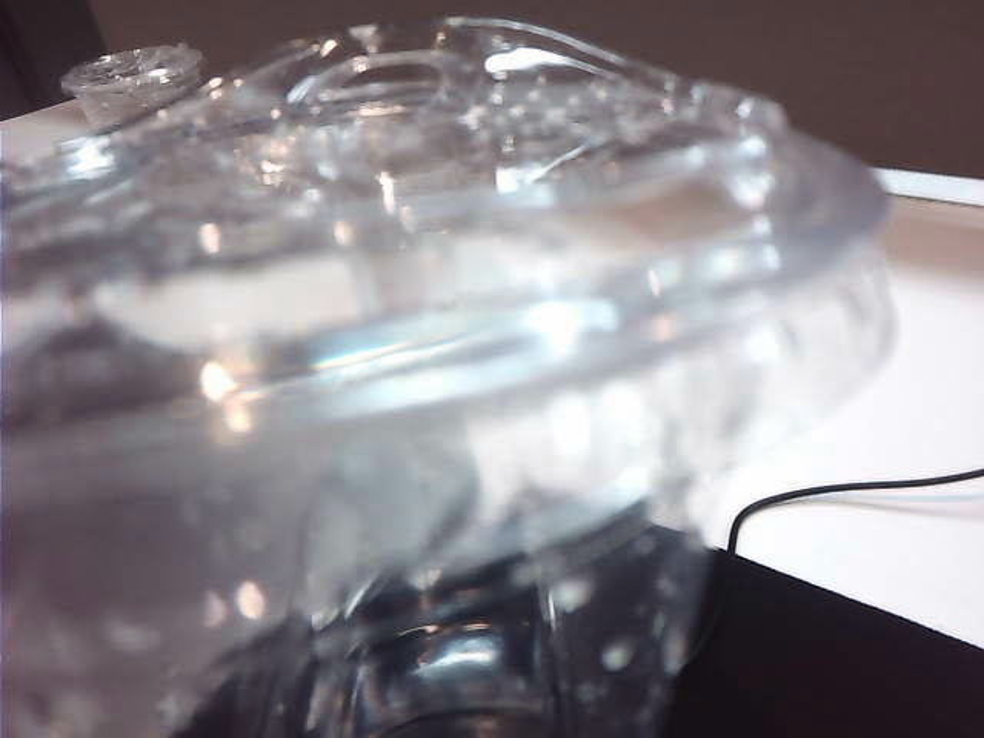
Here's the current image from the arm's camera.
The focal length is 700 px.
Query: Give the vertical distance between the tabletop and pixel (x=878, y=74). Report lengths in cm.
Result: 8.1 centimeters
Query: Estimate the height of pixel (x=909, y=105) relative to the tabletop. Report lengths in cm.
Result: 6.4 centimeters
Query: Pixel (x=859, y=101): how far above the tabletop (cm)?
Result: 6.4 centimeters
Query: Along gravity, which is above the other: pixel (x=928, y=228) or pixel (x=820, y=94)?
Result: Pixel (x=820, y=94)
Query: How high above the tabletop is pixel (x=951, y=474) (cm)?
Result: 0.0 centimeters
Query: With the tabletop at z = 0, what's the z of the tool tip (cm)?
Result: 11.7 centimeters
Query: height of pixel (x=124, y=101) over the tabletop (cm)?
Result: 10.3 centimeters
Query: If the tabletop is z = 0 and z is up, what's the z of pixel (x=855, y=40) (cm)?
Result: 10.0 centimeters
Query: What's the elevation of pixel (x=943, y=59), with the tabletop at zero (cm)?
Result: 9.2 centimeters
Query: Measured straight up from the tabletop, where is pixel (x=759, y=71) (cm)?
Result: 7.9 centimeters
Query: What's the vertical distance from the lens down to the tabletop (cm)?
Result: 20.1 centimeters
